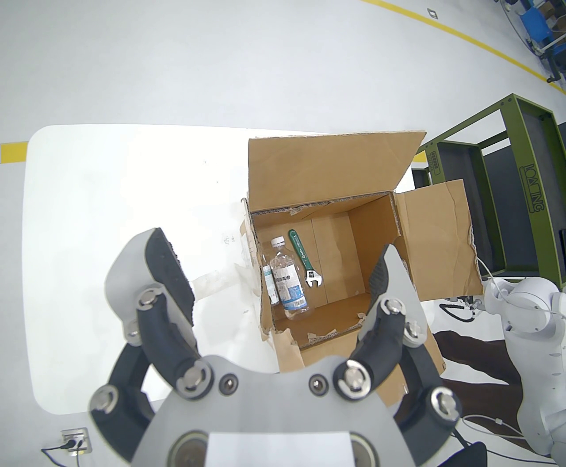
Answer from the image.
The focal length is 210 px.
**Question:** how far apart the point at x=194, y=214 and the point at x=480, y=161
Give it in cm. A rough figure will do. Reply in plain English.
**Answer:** A string stretched from the point at x=194, y=214 to the point at x=480, y=161 would measure 140 cm.

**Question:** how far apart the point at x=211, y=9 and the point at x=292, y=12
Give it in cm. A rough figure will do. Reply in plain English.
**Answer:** A string stretched from the point at x=211, y=9 to the point at x=292, y=12 would measure 58 cm.

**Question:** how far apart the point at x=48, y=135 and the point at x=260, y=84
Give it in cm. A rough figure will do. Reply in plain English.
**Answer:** A string stretched from the point at x=48, y=135 to the point at x=260, y=84 would measure 116 cm.

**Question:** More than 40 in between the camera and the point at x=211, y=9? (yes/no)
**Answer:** yes

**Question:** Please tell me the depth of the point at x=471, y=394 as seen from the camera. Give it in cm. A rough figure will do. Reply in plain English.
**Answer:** Relative to the camera, the point at x=471, y=394 sits at a depth of 76 cm.

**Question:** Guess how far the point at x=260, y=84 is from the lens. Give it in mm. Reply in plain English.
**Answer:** The distance from the camera to the point at x=260, y=84 is 1250 mm.

